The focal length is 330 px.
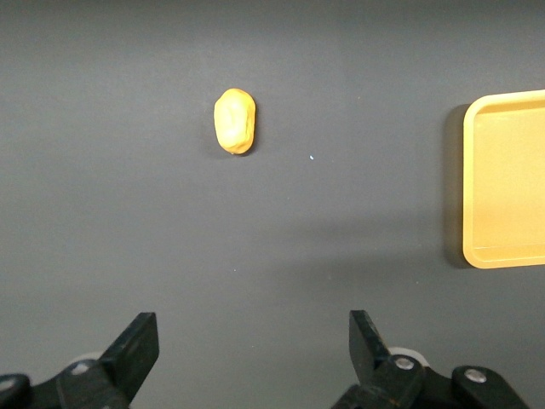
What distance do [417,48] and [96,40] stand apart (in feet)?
1.579

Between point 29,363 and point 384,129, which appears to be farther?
point 29,363

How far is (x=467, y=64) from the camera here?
0.486m

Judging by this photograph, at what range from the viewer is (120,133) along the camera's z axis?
1.703ft

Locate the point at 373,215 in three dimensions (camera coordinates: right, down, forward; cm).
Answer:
(15.8, 1.1, 53.2)

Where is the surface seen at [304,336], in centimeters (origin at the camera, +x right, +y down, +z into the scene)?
(5.1, 22.3, 57.4)

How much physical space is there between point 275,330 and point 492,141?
0.463 m

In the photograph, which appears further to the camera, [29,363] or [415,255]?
[29,363]

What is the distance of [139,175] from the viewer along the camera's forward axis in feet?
1.741

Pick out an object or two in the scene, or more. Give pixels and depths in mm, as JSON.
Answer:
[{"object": "potato", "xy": [234, 121], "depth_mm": 466}]

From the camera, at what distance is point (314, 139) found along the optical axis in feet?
1.682

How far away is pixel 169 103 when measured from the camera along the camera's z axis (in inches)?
20.03

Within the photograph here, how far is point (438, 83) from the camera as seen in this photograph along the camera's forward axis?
1.613ft

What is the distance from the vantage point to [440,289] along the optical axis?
55.1 centimetres

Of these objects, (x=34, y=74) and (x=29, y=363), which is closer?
(x=34, y=74)

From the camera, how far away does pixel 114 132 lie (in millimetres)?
519

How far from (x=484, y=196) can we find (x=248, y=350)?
1.540 ft

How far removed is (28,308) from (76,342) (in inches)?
4.01
